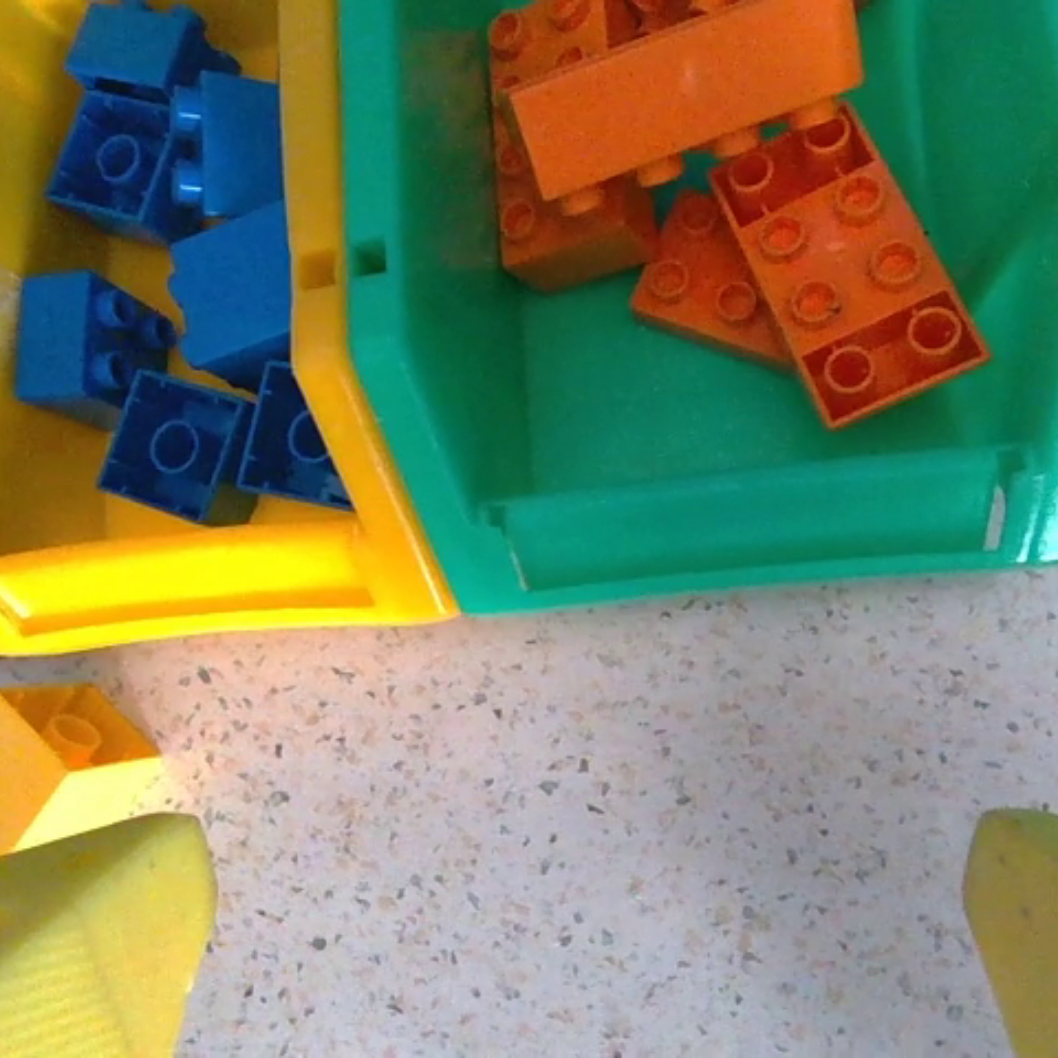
Sorting the image centre and the orange brick at column 876, row 329 by x ascending, which comes first, the object or the centre?
A. the object
B. the centre
-> B.
If the orange brick at column 876, row 329 swapped spots with whatever lies at the centre of the frame, would the centre item head left or right?
A. right
B. left
-> A.
